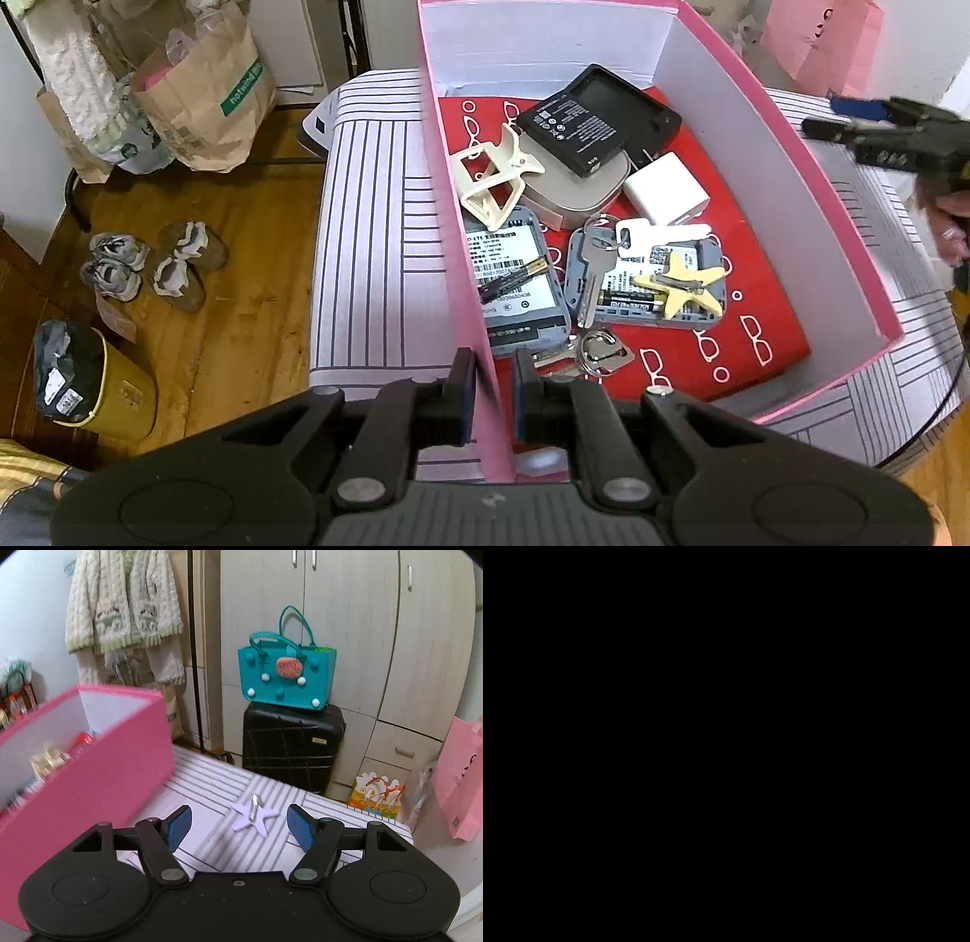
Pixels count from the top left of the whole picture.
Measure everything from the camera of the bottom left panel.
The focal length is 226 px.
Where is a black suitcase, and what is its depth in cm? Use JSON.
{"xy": [289, 746], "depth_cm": 78.0}
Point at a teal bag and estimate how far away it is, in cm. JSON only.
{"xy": [287, 673], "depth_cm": 66.5}
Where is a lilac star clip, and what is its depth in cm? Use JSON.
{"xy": [255, 814], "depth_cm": 25.0}
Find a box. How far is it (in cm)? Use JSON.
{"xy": [100, 767], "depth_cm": 17.7}
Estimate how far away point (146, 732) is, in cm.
22.6
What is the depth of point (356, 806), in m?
0.902
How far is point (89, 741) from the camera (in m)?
0.322
